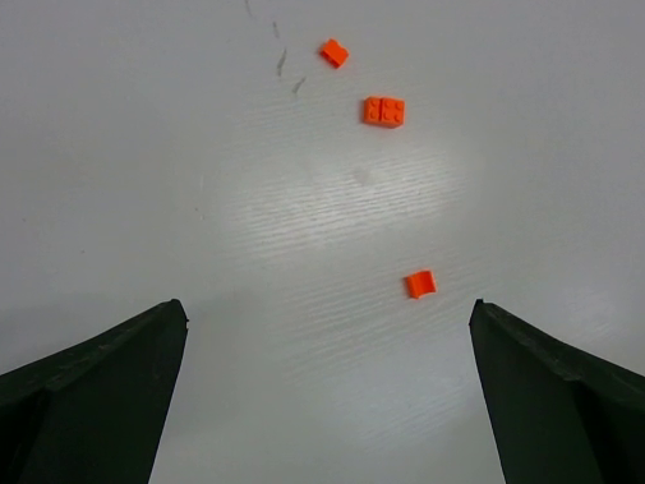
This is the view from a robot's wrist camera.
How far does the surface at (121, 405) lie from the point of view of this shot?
About 110 mm.
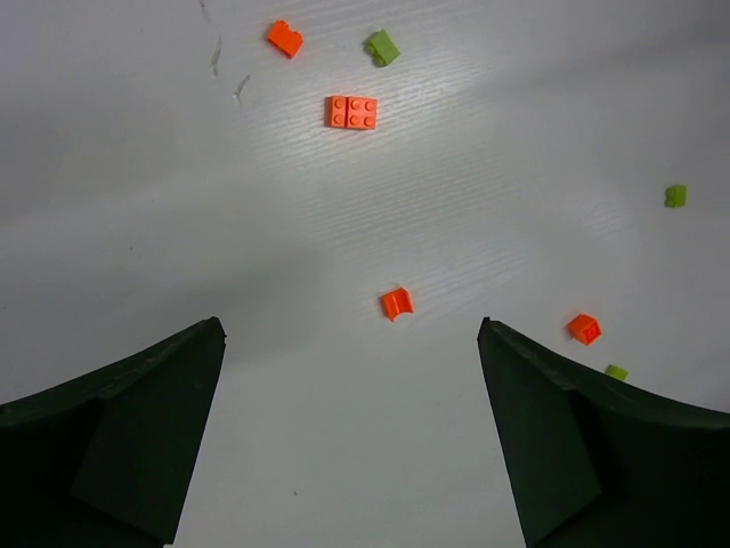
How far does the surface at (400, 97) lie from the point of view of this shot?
About 255 mm.
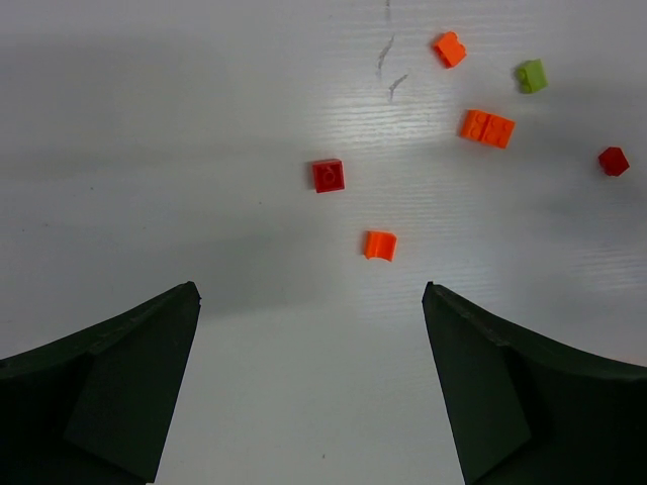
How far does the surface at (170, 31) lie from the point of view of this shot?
About 194 mm.
